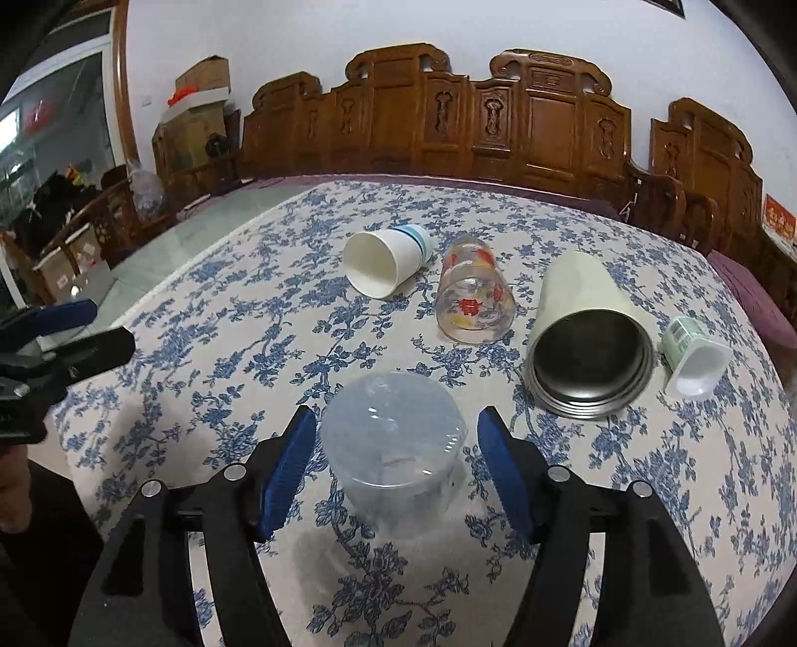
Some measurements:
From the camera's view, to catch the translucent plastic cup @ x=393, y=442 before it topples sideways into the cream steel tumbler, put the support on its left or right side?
right
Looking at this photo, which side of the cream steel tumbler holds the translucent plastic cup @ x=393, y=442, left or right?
left
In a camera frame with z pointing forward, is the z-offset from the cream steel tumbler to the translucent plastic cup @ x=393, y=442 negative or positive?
negative
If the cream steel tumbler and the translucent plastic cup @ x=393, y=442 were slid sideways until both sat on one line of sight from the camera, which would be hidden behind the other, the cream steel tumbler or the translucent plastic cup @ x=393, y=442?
the cream steel tumbler
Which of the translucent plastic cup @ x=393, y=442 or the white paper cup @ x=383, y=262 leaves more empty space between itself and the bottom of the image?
the white paper cup
